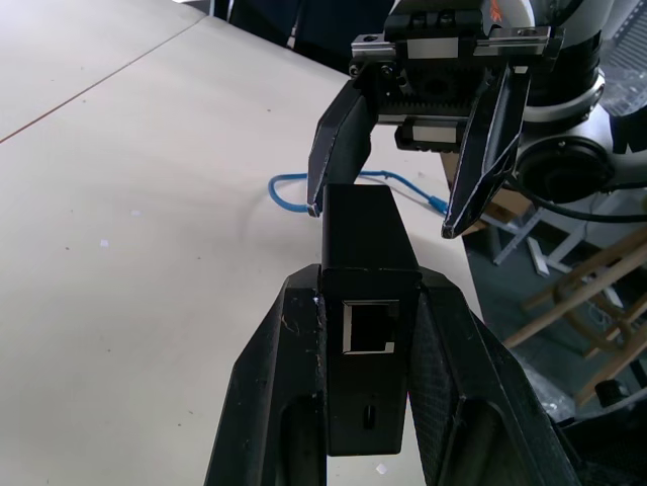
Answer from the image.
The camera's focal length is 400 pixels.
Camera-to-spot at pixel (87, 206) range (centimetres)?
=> 26.1 centimetres
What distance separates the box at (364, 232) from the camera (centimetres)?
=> 9.2 centimetres
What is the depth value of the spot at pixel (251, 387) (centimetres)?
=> 6.3 centimetres
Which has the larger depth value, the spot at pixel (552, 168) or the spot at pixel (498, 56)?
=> The spot at pixel (552, 168)
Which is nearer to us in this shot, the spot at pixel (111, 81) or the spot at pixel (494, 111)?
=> The spot at pixel (494, 111)
